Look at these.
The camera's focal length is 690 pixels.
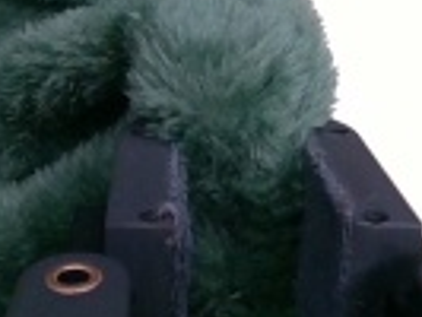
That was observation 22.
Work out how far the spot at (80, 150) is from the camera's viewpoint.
116 millimetres
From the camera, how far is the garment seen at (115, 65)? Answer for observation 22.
106 millimetres
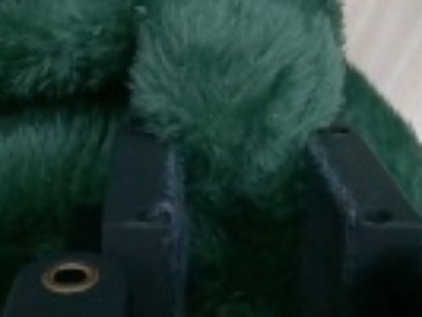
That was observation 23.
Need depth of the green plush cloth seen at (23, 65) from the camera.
96 millimetres
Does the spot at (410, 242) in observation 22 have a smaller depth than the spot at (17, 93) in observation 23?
yes
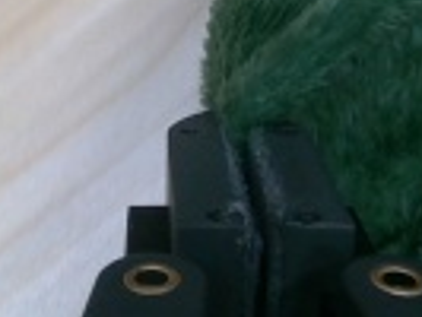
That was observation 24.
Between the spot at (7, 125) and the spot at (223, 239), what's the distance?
116 millimetres
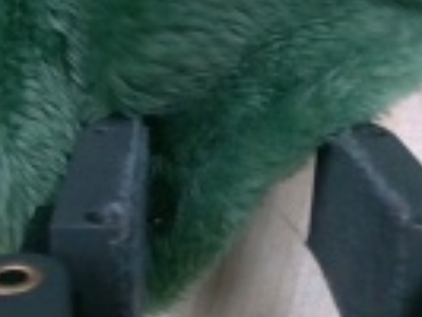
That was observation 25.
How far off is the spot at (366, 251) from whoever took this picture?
84 millimetres
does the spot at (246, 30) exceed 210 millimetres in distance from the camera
no
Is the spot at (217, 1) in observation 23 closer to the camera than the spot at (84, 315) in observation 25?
no
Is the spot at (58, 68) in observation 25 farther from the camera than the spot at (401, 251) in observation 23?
yes
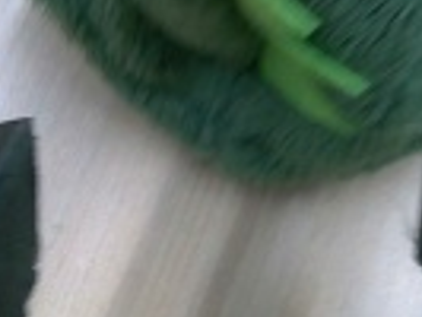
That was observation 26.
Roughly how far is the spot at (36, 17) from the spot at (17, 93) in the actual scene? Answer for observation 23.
12 millimetres
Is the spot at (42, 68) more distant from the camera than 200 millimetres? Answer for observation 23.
no
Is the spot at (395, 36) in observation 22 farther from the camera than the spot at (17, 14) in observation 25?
yes
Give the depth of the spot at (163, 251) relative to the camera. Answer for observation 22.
77 millimetres
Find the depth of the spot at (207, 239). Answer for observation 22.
103 millimetres
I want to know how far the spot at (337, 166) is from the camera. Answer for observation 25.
92 millimetres
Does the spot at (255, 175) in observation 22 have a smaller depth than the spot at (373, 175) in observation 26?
yes
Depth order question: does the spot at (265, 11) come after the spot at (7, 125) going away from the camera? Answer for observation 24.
no
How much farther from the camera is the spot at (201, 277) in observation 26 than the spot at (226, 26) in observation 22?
44 millimetres
